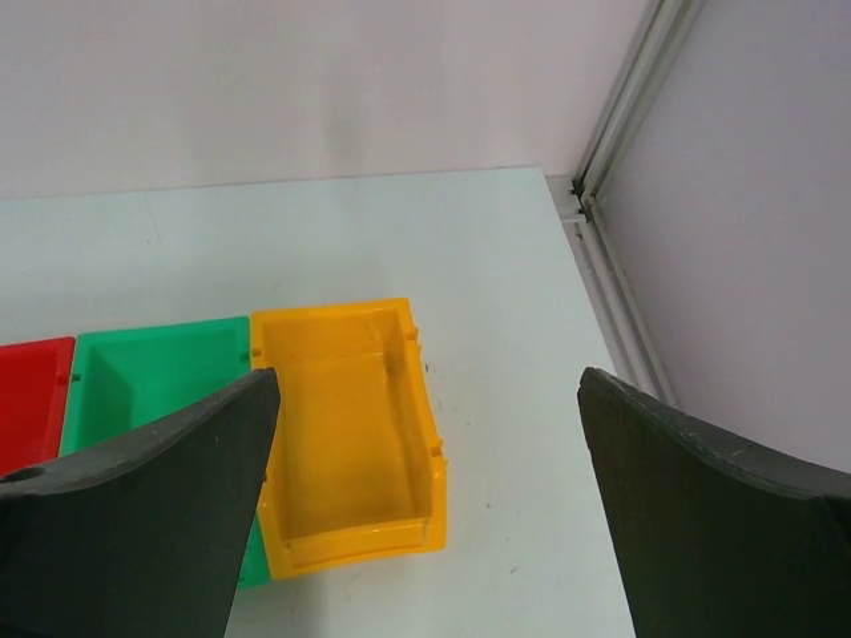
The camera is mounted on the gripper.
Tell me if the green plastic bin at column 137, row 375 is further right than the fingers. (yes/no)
no
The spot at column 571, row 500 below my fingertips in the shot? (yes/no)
yes
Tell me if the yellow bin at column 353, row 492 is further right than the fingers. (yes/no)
no
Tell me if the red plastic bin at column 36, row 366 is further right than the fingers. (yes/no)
no
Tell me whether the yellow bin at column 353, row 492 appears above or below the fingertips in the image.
below
